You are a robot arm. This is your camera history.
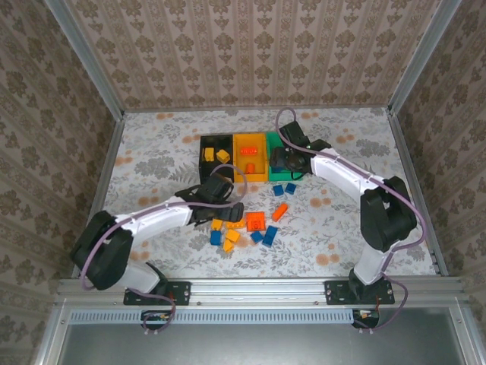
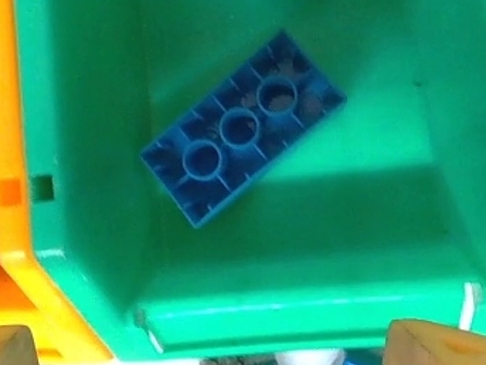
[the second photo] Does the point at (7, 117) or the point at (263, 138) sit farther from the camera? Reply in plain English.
In terms of distance to the camera, between the point at (7, 117) and the point at (263, 138) the larger belongs to the point at (263, 138).
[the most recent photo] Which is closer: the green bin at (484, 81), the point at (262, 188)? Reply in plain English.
The nearer to the camera, of the green bin at (484, 81) and the point at (262, 188), is the green bin at (484, 81).
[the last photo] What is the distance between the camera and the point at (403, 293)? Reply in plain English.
The photo places the point at (403, 293) at a depth of 155mm.
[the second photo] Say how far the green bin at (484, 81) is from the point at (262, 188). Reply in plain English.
A string stretched from the green bin at (484, 81) to the point at (262, 188) would measure 91mm.
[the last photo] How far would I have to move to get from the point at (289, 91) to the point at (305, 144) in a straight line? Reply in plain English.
The distance separating the point at (289, 91) and the point at (305, 144) is roughly 24mm.
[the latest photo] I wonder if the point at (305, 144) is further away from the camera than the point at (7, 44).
yes
